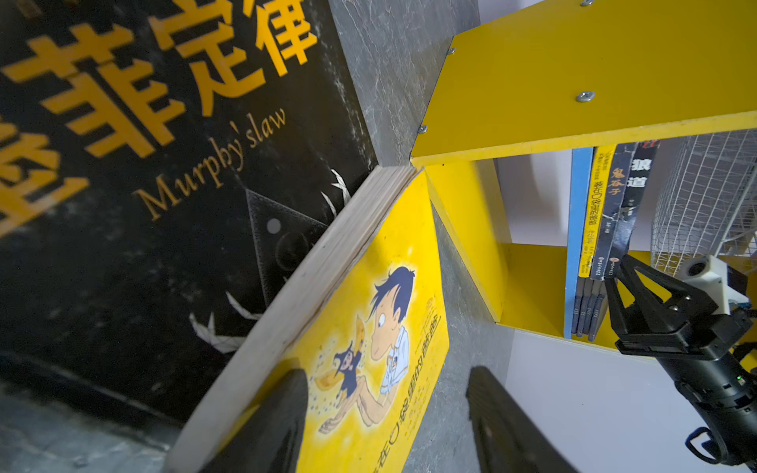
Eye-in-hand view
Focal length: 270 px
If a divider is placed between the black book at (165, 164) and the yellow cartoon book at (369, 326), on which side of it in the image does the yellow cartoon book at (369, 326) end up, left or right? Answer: right
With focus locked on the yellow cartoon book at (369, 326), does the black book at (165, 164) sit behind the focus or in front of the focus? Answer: in front of the focus
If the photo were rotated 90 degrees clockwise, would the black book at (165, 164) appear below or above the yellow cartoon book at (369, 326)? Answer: above
